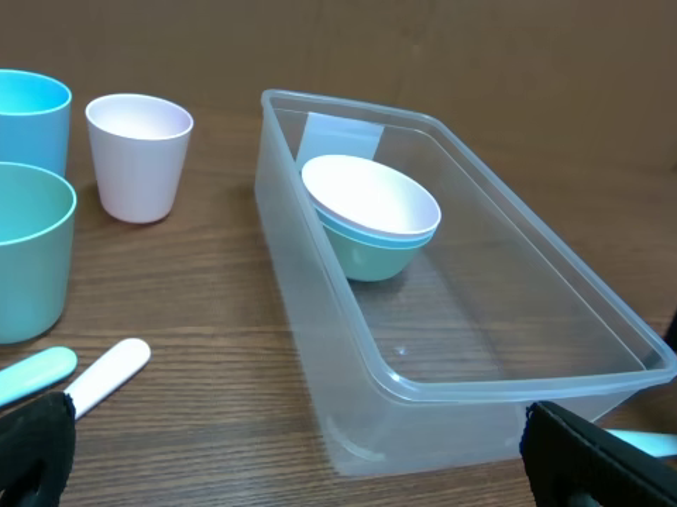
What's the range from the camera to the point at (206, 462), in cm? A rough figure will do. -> Depth: 23 centimetres.
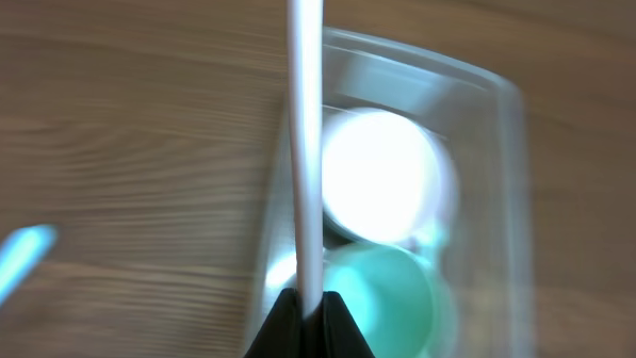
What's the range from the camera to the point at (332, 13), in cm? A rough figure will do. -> Depth: 41 centimetres.
